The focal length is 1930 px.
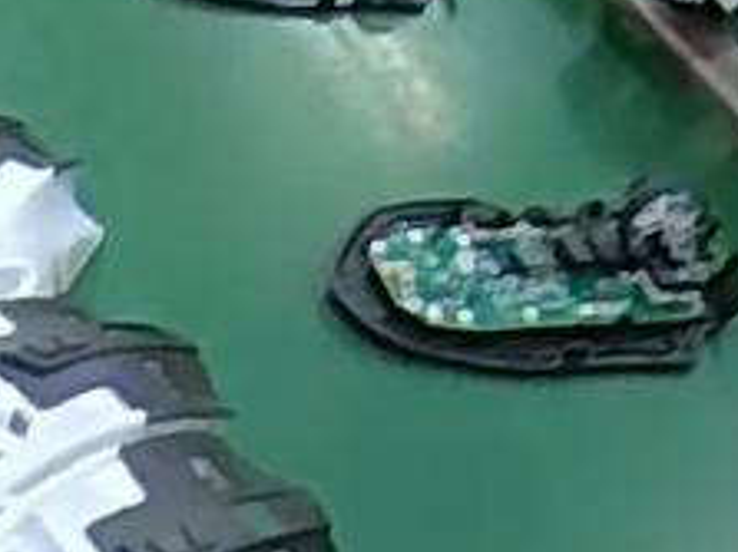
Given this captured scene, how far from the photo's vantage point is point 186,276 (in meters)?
0.52

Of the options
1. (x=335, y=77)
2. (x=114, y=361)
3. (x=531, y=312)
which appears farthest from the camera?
(x=335, y=77)

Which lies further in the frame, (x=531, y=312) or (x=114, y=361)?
(x=531, y=312)

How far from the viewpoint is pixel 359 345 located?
0.52 m

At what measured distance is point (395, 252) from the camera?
21.43 inches

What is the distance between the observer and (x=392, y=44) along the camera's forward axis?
2.167 ft

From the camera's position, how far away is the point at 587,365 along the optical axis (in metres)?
0.53

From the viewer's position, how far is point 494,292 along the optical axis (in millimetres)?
538

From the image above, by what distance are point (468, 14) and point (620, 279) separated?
6.49 inches

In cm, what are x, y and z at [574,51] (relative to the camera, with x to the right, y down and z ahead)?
(7.2, -8.0, 69.2)

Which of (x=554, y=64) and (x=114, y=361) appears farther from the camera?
(x=554, y=64)

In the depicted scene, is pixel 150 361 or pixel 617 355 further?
pixel 617 355

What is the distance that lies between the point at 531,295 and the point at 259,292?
7.5 cm

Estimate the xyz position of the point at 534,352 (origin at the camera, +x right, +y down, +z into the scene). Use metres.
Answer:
(0.044, 0.020, 0.529)

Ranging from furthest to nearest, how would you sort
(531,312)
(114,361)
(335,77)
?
(335,77) > (531,312) > (114,361)

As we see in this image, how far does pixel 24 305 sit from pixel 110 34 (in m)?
0.19

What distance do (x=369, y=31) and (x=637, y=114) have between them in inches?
3.90

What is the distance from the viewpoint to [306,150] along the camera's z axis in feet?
1.93

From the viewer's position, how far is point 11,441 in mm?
427

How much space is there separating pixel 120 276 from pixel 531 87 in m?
0.21

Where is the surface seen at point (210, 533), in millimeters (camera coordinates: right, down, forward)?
(-33, 53, 397)

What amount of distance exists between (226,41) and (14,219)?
0.17m

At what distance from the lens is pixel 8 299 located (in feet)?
1.55
